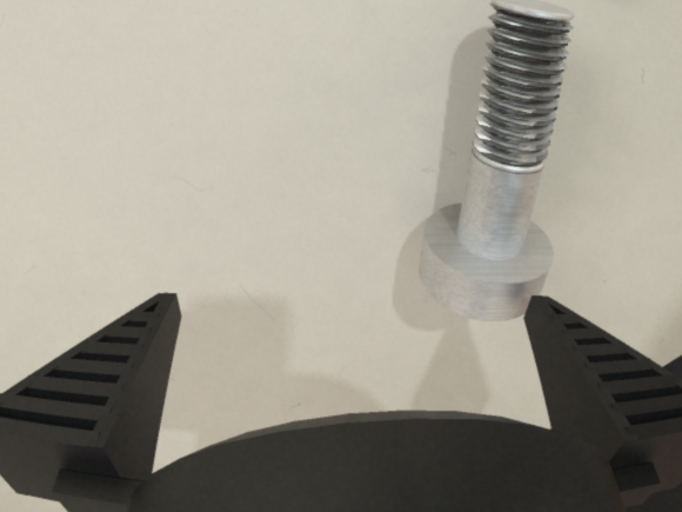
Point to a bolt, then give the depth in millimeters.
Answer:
(502, 172), 113 millimeters

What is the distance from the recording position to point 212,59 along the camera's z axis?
12.0 cm

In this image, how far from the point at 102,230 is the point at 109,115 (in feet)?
0.139

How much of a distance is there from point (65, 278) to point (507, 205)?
0.152 meters

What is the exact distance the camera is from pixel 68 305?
173 mm

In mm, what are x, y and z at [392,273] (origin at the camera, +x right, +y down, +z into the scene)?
(17, 6, 168)

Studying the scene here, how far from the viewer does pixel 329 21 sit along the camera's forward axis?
11.5cm

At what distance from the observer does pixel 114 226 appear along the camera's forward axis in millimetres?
151

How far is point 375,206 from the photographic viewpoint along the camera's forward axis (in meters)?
0.151

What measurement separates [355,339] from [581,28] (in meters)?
0.133

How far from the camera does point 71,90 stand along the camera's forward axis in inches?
4.77

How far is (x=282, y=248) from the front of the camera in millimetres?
160

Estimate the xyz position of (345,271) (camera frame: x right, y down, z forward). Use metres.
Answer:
(0.001, 0.005, 0.167)

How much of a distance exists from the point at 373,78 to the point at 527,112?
0.042 meters

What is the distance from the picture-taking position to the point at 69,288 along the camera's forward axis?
16.8 centimetres
